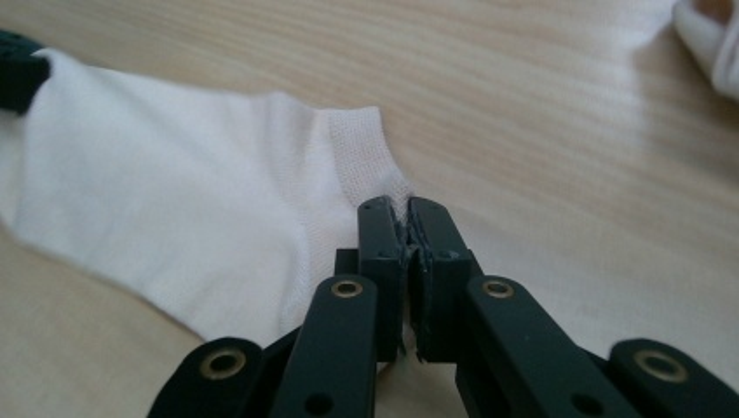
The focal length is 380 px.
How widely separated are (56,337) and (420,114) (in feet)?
0.46

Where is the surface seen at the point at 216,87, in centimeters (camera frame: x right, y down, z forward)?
(-6.5, -5.1, 16.1)

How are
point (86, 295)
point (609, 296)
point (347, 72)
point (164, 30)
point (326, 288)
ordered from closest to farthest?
point (326, 288)
point (609, 296)
point (86, 295)
point (347, 72)
point (164, 30)

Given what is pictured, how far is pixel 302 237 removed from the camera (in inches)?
3.86

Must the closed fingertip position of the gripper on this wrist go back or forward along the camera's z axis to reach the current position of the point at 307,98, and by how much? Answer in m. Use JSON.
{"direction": "forward", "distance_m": 0.038}

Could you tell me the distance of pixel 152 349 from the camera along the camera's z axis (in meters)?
0.11

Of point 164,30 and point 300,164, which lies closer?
point 300,164

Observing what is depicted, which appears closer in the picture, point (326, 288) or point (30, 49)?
point (326, 288)

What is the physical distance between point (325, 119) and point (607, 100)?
0.325 ft

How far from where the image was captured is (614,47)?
142 mm

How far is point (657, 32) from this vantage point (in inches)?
5.64

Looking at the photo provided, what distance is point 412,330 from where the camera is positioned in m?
0.08

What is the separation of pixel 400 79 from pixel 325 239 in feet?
0.27

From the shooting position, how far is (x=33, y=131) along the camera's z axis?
14.2 cm

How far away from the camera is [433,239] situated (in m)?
0.08

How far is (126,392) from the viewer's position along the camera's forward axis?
0.11m

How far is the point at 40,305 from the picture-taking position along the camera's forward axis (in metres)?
0.12

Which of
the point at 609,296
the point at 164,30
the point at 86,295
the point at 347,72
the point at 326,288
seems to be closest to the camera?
the point at 326,288

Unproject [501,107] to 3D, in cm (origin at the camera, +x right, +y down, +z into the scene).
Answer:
(4.8, -3.7, 13.6)

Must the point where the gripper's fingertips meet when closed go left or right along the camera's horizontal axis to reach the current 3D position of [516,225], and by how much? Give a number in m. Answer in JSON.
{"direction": "right", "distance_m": 0.036}

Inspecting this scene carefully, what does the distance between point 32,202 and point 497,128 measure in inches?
6.37

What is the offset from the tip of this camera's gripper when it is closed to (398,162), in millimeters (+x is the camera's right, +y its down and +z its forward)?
(1, -21, 10)

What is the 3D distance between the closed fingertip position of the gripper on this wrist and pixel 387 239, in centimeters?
3.0

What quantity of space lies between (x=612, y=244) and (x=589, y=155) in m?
0.03

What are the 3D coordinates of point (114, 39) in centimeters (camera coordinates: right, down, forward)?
(-12.7, -8.5, 18.7)

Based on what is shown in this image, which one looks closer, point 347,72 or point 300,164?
point 300,164

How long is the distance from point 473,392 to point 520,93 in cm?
10.9
